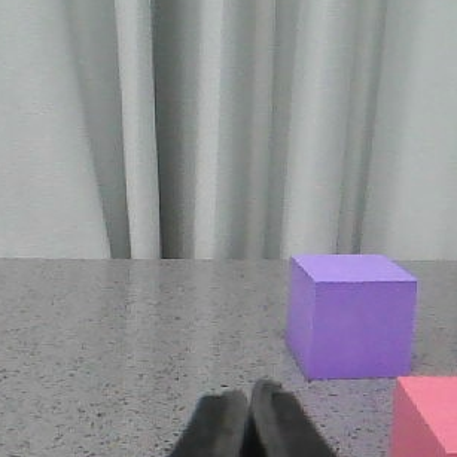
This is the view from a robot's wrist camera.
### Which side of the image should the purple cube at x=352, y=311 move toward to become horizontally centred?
left

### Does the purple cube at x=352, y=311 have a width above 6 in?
no

